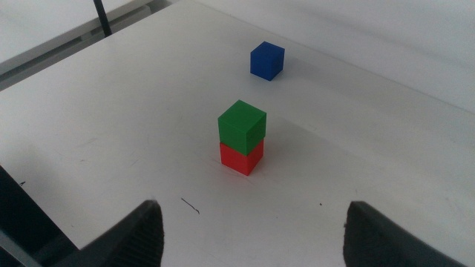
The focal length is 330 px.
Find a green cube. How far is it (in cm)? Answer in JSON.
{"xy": [241, 122], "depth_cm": 46.3}
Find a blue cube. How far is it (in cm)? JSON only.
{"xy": [268, 53], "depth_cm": 65.9}
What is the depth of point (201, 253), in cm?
43.6
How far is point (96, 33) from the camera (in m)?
0.91
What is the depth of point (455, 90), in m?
0.62
